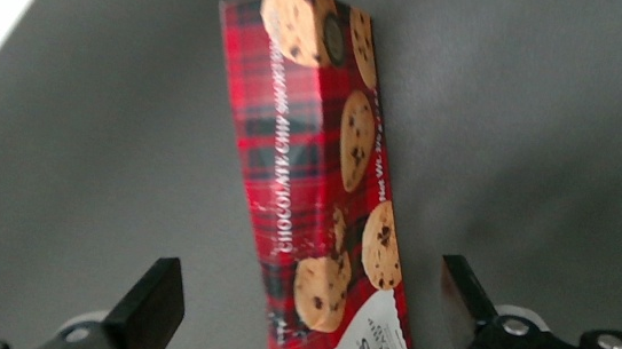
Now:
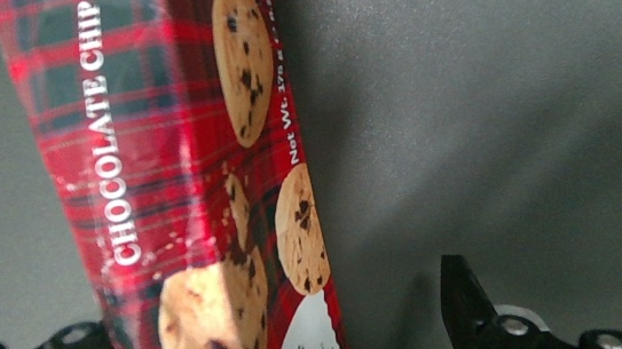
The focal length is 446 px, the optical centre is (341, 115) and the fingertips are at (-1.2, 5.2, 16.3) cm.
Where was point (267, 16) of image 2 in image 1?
[373, 103]
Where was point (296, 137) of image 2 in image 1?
[385, 183]
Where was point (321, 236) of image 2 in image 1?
[397, 252]
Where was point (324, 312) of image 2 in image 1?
[392, 305]
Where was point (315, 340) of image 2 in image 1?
[382, 320]
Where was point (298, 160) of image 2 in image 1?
[385, 199]
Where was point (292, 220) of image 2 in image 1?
[375, 238]
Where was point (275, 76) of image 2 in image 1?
[374, 142]
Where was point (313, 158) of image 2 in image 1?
[396, 196]
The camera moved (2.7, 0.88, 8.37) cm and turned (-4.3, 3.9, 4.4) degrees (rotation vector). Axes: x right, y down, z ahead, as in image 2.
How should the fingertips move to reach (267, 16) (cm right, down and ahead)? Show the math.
Match in image 1: (373, 103)
Lens distortion: small
With the camera's turn undone = (373, 103) rotated by (4.3, -3.9, -4.4) degrees = (340, 68)
Parallax in x = 340 - 267 = 73 px
Pixels from centre = 340 - 341 = -1 px
Depth = (focal length × move right - pixels from centre × move ahead) / parallax = (446 × 2.7 - (-1) × 8.37) / 73 = (1204.2 - (-8.37)) / 73 = 1212.57 / 73 = 16.6 cm
Right of the camera = (x - centre x) × depth / focal length = (267 - 341) × 16.6 / 446 = -2.8 cm
Down from the camera = (y - centre y) × depth / focal length = (16 - 115) × 16.6 / 446 = -3.7 cm
From the fingertips = (right, down, depth) - fingertips = (-2.8, -3.7, 16.6) - (-1.2, 5.2, 16.3) = (-1.6, -8.9, 0.3) cm
Between the fingers? no
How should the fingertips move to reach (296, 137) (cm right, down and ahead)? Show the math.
Match in image 1: (385, 183)
Lens distortion: small
With the camera's turn undone = (385, 183) rotated by (4.3, -3.9, -4.4) degrees = (358, 146)
Parallax in x = 358 - 296 = 62 px
Pixels from centre = 358 - 341 = 17 px
Depth = (focal length × move right - pixels from centre × move ahead) / parallax = (446 × 2.7 - 17 × 8.37) / 62 = (1204.2 - 142.29) / 62 = 1061.91 / 62 = 17.1 cm
Right of the camera = (x - centre x) × depth / focal length = (296 - 341) × 17.1 / 446 = -1.7 cm
Down from the camera = (y - centre y) × depth / focal length = (137 - 115) × 17.1 / 446 = 0.8 cm
From the fingertips = (right, down, depth) - fingertips = (-1.7, 0.8, 17.1) - (-1.2, 5.2, 16.3) = (-0.5, -4.4, 0.8) cm
Between the fingers? no
